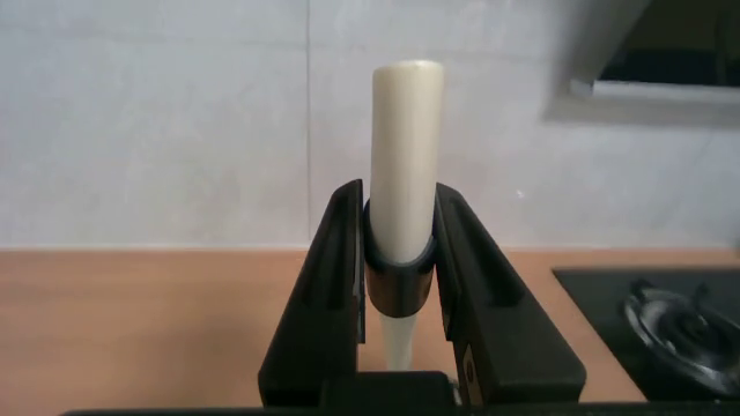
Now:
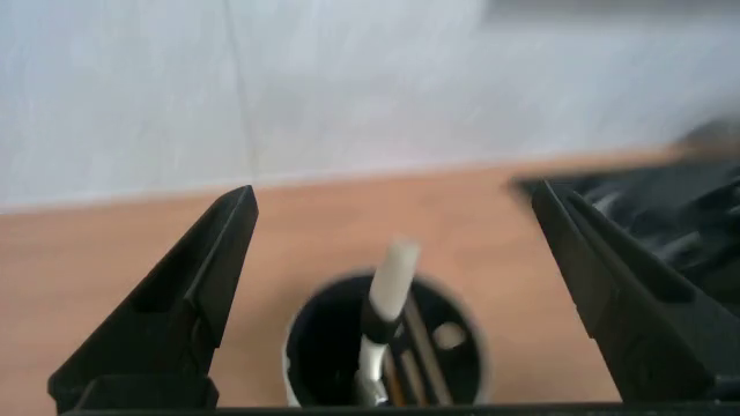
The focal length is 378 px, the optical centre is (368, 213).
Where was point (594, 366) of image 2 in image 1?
out of view
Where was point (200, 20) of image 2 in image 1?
[285, 106]
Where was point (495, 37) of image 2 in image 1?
[553, 136]
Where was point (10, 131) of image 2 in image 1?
[113, 184]
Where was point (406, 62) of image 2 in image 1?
[464, 153]
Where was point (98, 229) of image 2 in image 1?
[168, 279]
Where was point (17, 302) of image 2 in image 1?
[94, 342]
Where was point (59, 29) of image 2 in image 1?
[170, 107]
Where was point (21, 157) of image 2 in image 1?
[115, 205]
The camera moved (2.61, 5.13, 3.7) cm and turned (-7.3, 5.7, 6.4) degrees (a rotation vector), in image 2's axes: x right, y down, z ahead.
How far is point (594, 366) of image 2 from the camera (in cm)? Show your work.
In image 1: out of view, so can't triangulate
Depth by eye ≈ 50.5 cm
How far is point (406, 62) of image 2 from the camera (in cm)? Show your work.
In image 1: (464, 153)
Lens distortion: small
With the camera's turn undone = (464, 153) rotated by (7.3, -5.7, -6.4) degrees = (417, 96)
Shift in y = 96 - 62 = 34 px
Pixels from centre = 96 - 213 = -117 px
Depth = (focal length · move down - pixels from centre · move ahead) / shift = (378 · 5.13 - (-117) · 3.7) / 34 = (1939.14 - (-432.9)) / 34 = 2372.04 / 34 = 69.8 cm
